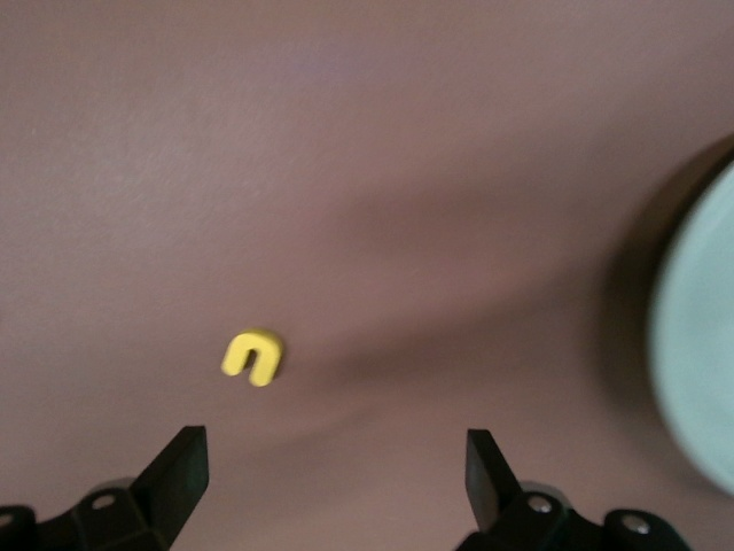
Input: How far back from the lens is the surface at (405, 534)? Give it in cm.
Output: Estimated at 23.9 cm.
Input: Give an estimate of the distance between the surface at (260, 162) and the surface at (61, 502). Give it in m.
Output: I'd say 0.212 m.
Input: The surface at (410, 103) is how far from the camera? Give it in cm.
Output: About 19.2 cm from the camera.
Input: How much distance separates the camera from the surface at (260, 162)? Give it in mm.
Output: 198 mm or so.
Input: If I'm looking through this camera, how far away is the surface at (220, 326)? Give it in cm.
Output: 21.5 cm from the camera.
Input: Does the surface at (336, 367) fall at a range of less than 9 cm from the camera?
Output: No.
